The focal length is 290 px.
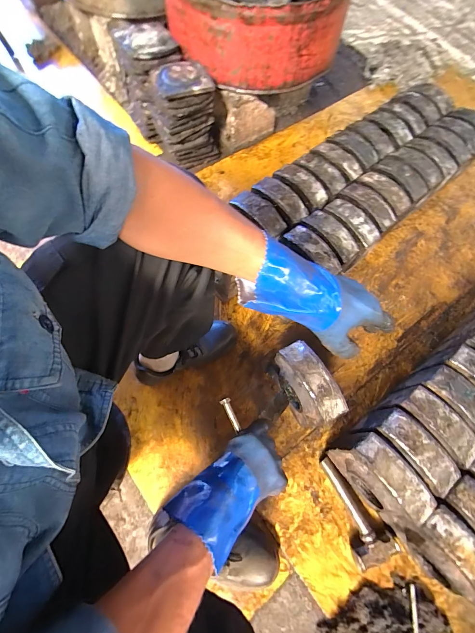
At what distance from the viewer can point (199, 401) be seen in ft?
2.542

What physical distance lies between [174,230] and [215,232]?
4.6 centimetres

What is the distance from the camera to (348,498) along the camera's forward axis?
2.227 ft

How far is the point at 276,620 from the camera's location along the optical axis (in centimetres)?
61.4

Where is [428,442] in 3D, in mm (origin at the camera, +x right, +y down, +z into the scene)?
(375, 249, 569)

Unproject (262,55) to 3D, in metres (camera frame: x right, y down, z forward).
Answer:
(0.072, -0.757, 0.837)

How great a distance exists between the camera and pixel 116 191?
27.0cm

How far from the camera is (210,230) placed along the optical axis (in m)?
0.323

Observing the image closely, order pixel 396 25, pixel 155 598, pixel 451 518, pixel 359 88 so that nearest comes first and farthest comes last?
pixel 155 598, pixel 451 518, pixel 359 88, pixel 396 25

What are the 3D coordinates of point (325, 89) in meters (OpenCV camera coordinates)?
(0.392, -1.007, 1.282)

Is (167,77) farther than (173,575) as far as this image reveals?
Yes

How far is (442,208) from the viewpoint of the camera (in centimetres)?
104.6

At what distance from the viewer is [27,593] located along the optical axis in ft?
0.904

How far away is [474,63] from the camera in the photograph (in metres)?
1.413

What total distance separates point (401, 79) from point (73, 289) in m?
1.610

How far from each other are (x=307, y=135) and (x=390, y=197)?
0.558m

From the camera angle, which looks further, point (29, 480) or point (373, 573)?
point (373, 573)

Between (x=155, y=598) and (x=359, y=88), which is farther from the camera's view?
(x=359, y=88)

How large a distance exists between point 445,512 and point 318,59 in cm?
121.9

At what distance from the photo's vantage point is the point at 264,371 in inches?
31.88

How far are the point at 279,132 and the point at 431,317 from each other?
90.0 cm

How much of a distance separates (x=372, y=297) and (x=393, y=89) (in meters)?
1.393

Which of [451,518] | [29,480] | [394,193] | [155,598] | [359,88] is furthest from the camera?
[359,88]
